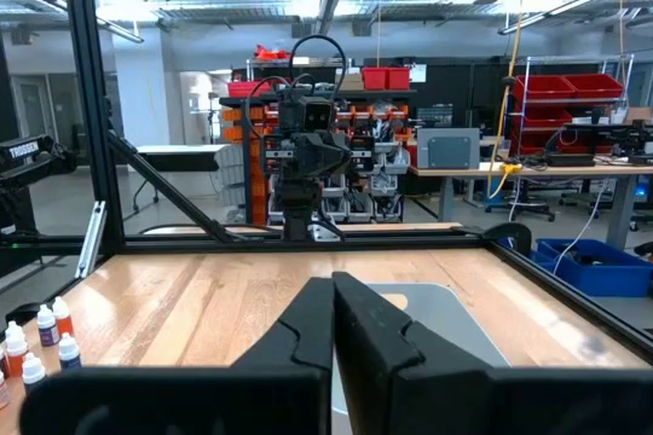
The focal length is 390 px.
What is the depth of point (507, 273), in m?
0.630
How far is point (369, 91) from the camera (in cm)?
216.1
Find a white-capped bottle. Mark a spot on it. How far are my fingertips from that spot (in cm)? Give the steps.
Where the fingertips would meet: at (331, 287), depth: about 10.9 cm
White-capped bottle: at (45, 318), depth: about 45.2 cm
Forward = object depth - fingertip depth = 45.2 - 10.9 = 34.3 cm
Right of the fingertips: about -29.9 cm
Down from the fingertips: about 9.5 cm
Distance = sqrt(forward^2 + right^2 + down^2) = sqrt(34.3^2 + (-29.9)^2 + 9.5^2) = 46.5 cm
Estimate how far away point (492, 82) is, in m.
4.335
